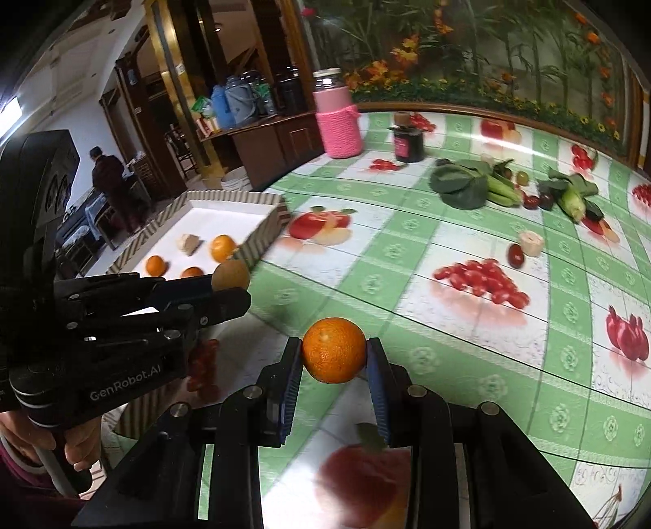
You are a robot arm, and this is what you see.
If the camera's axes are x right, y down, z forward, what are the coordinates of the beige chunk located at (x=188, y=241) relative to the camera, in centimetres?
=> -19.1, -5.2, 29.2
